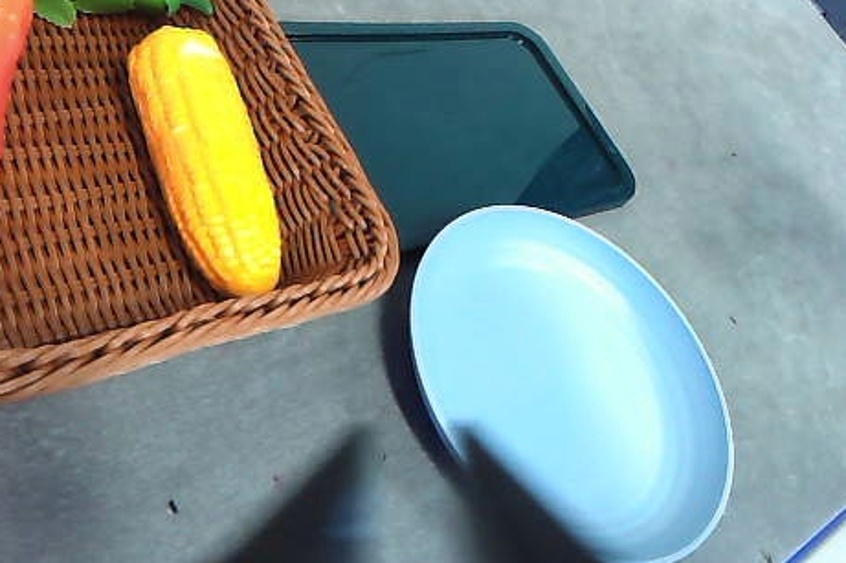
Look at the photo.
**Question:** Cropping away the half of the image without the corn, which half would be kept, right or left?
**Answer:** left

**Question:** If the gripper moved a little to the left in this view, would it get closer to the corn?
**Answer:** yes

